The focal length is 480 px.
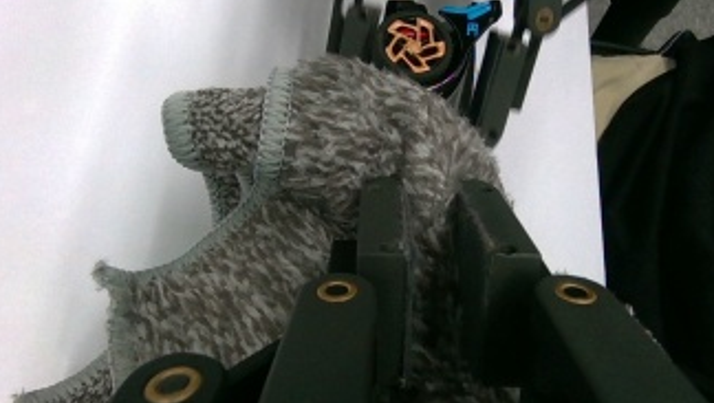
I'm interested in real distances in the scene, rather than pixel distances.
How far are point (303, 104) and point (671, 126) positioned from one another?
291mm

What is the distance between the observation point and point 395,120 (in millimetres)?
93

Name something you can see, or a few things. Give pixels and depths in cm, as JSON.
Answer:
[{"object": "fuzzy grey knitted cloth", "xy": [347, 139], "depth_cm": 9.2}]

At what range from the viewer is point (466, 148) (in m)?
0.095

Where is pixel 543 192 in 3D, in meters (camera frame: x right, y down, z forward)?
(0.076, -0.004, 0.191)

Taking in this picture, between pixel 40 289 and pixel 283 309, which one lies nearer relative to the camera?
pixel 283 309

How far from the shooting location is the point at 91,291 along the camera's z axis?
0.168 meters

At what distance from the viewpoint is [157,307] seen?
0.332ft

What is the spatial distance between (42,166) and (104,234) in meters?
0.034

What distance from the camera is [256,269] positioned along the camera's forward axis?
99mm

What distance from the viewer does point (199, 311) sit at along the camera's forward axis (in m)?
0.099

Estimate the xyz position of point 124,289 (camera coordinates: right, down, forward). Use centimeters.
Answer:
(-4.9, 1.9, 10.4)

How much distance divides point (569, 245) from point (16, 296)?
0.201 m

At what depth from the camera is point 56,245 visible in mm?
170

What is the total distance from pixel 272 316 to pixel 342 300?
0.034 metres

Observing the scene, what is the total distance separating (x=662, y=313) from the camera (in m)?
0.252

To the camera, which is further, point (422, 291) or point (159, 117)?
point (159, 117)
